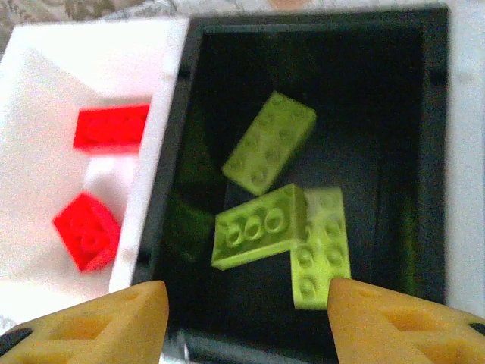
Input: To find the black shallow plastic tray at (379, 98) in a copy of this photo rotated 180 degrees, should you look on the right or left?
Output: left
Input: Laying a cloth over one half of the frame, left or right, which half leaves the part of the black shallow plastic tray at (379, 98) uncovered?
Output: left
